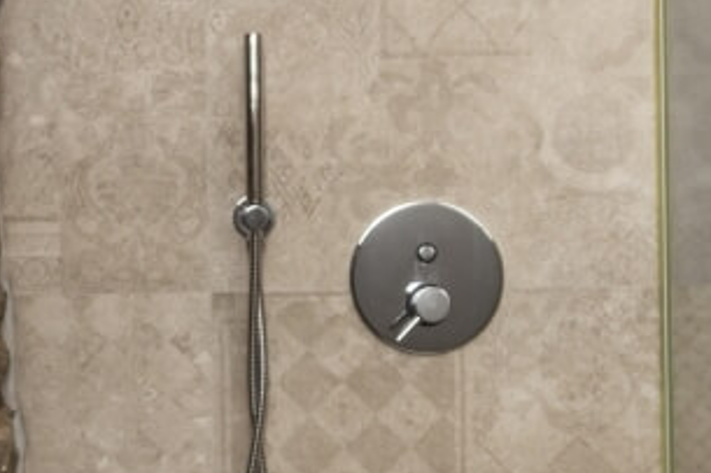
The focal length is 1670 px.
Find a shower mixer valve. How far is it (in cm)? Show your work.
Position in the image: (427, 278)
Edge pixels: (411, 203), (441, 350)
Size in pixels = √((441 - 411)² + (350 - 203)²) = 150 px
Real size ≈ 19.4 cm
Distance from the camera = focal length × real size / size in pixels = 1670 × 19.4 / 150 = 216.0 cm
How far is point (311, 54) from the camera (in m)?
2.175
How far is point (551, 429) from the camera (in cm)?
218.2
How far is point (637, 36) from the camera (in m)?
2.165
